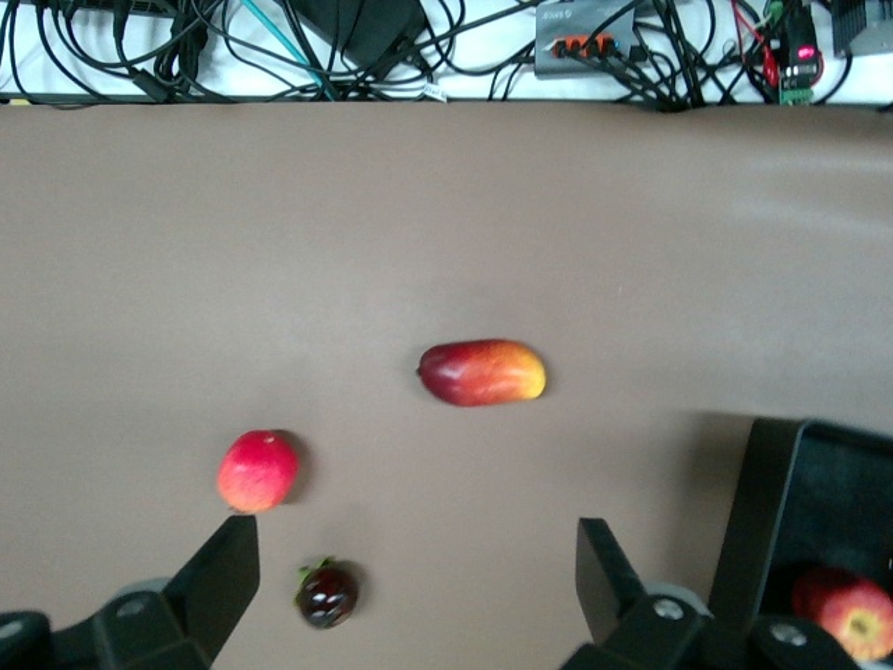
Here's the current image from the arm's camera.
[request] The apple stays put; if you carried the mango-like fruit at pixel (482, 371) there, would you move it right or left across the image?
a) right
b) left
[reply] a
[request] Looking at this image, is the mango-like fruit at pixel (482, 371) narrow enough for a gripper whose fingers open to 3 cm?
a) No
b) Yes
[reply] a
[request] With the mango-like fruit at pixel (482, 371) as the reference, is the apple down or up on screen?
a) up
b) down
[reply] b
